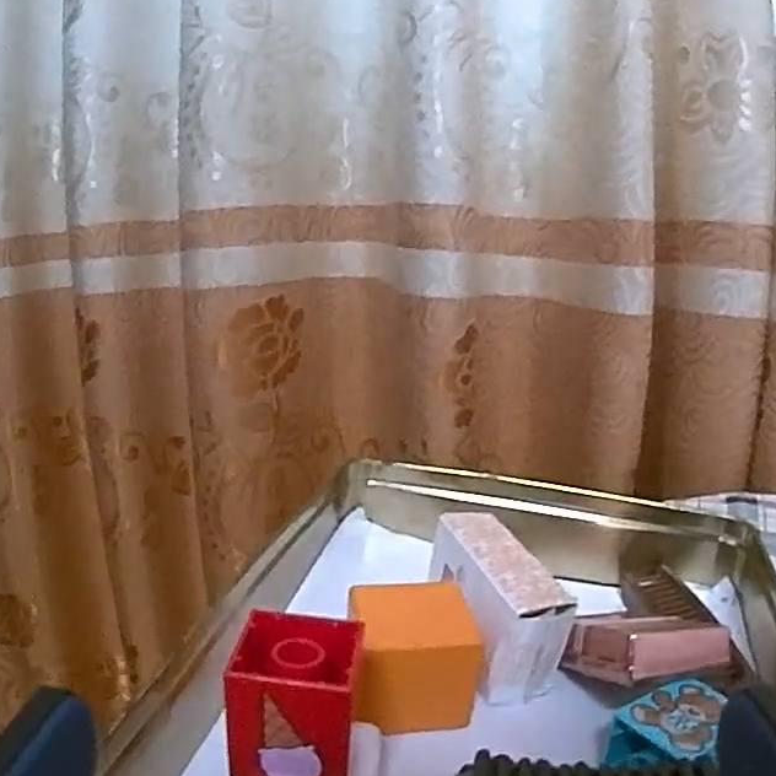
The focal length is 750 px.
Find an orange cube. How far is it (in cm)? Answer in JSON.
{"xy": [414, 656], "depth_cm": 23.7}
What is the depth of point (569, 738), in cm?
25.0
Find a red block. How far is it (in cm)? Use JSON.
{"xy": [291, 706], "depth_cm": 17.3}
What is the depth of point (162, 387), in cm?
69.1
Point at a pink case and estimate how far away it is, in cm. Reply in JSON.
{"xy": [653, 648], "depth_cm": 22.9}
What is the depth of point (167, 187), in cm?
62.8
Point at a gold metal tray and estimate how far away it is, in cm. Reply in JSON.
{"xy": [774, 609], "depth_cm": 26.6}
